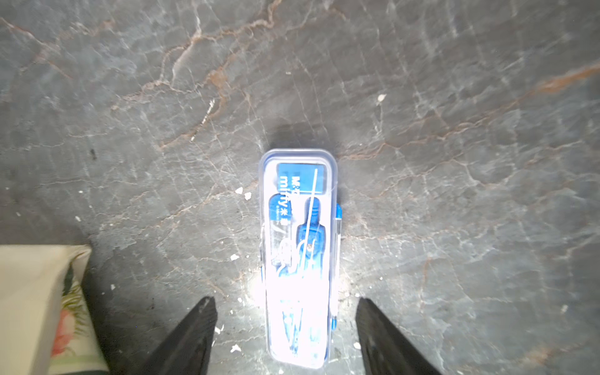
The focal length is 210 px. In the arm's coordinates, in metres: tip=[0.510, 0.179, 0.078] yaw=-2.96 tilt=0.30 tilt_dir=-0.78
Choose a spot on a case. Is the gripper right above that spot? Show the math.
Case: pixel (301, 211)
Where the gripper would land: (304, 251)
Offset right in the picture ≈ -0.002 m
Offset up in the picture ≈ 0.027 m
Picture right, in the arm's axes = (cos(yaw), sin(yaw)) = (cos(-2.96), sin(-2.96)) = (-0.984, -0.181)
Picture up, in the arm's axes = (-sin(yaw), cos(yaw)) = (0.181, -0.984)
Move = offset right × picture right + offset up × picture up = -0.002 × (-0.984, -0.181) + 0.027 × (0.181, -0.984) = (0.007, -0.026) m
Goal = tip + move = (0.510, 0.179) + (0.007, -0.026) = (0.517, 0.153) m
Distance to move = √(0.007² + (-0.026)²) = 0.027 m
Lined up (within 0.02 m)? 0.027 ≥ 0.02, so no
